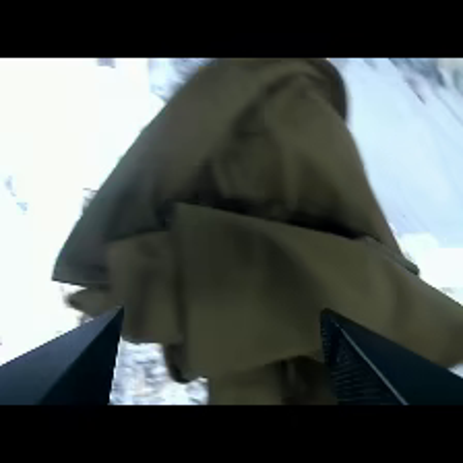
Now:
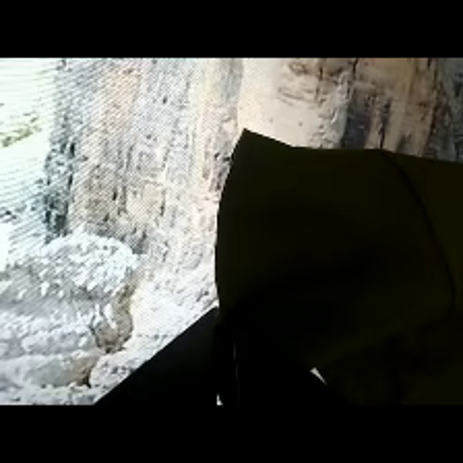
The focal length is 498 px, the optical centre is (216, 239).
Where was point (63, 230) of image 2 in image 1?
out of view
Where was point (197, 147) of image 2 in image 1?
out of view
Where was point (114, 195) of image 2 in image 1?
out of view
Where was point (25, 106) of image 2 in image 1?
out of view
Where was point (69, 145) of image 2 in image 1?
out of view
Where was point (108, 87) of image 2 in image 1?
out of view
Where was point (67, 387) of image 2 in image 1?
out of view
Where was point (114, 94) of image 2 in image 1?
out of view
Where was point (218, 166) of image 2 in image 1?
out of view
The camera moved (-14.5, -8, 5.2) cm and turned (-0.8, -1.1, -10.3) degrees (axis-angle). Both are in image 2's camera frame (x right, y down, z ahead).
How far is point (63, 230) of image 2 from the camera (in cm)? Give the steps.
Same point in image 1: out of view, so can't triangulate
Depth: about 27.3 cm
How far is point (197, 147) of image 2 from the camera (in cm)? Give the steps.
Same point in image 1: out of view, so can't triangulate
Depth: about 28.3 cm
